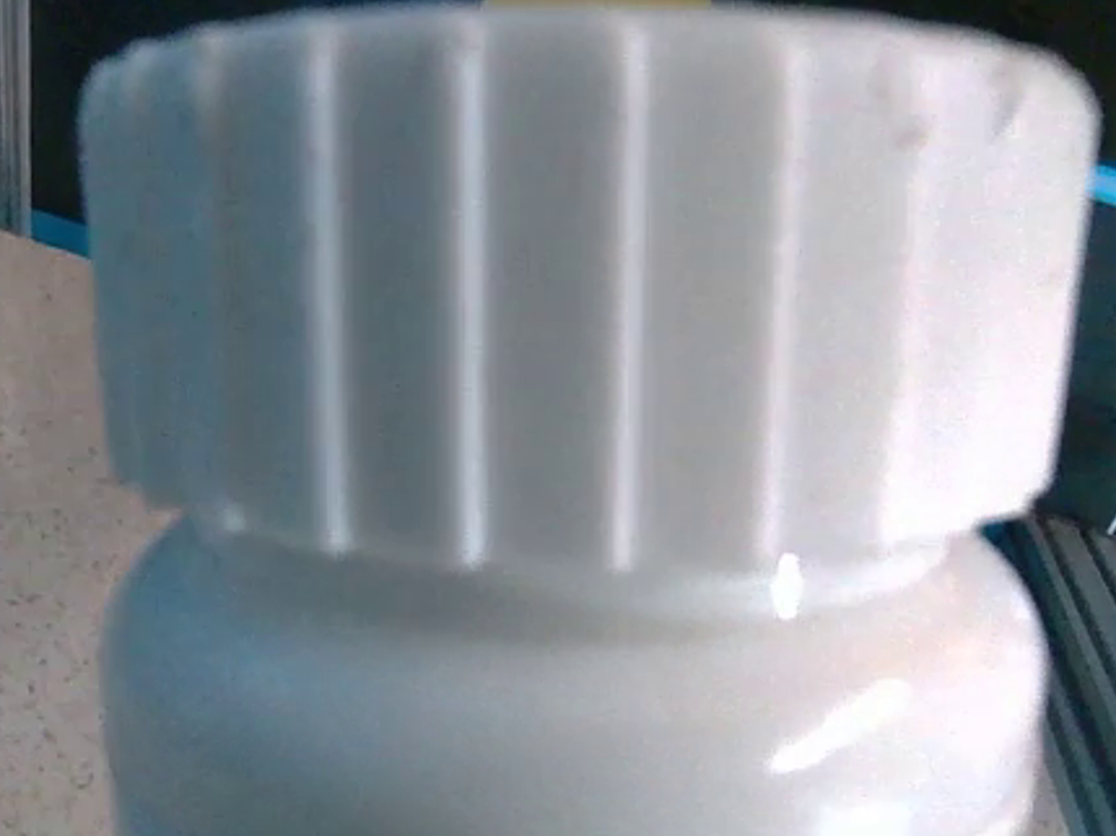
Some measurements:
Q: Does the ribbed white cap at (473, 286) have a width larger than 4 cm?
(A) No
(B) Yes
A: A
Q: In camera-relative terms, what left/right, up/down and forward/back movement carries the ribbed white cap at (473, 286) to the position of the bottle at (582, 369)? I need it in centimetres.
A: right by 0.5 cm, down by 0.4 cm, forward by 0.1 cm
